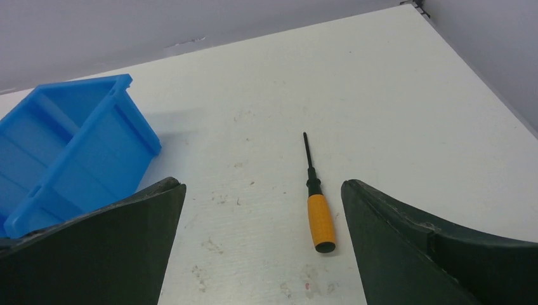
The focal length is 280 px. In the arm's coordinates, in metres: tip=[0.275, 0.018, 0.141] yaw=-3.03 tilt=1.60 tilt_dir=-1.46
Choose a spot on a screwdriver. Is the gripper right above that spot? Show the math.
Screwdriver: pixel (320, 218)
Spot straight below the gripper: (297, 272)
Offset right in the picture ≈ 0.028 m
Offset up in the picture ≈ 0.040 m
Picture right, in the arm's axes = (cos(yaw), sin(yaw)) = (cos(-3.03), sin(-3.03)) = (-0.994, -0.111)
Picture up, in the arm's axes = (-sin(yaw), cos(yaw)) = (0.111, -0.994)
Move = offset right * picture right + offset up * picture up = 0.028 * (-0.994, -0.111) + 0.040 * (0.111, -0.994) = (-0.023, -0.043) m
New position = tip + move = (0.275, 0.018) + (-0.023, -0.043) = (0.252, -0.025) m
Distance to move = sqrt((-0.023)^2 + (-0.043)^2) = 0.049 m
Lined up (within 0.02 m)? 0.049 >= 0.02, so no
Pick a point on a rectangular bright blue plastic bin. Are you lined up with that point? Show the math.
Rectangular bright blue plastic bin: pixel (81, 145)
Spot straight below the gripper: (297, 272)
Offset right in the picture ≈ -0.194 m
Offset up in the picture ≈ 0.101 m
Picture right, in the arm's axes = (cos(yaw), sin(yaw)) = (cos(-3.03), sin(-3.03)) = (-0.994, -0.111)
Picture up, in the arm's axes = (-sin(yaw), cos(yaw)) = (0.111, -0.994)
Move = offset right * picture right + offset up * picture up = -0.194 * (-0.994, -0.111) + 0.101 * (0.111, -0.994) = (0.204, -0.079) m
New position = tip + move = (0.275, 0.018) + (0.204, -0.079) = (0.479, -0.061) m
Distance to move = sqrt(0.204^2 + (-0.079)^2) = 0.219 m
Lined up (within 0.02 m)? 0.219 >= 0.02, so no
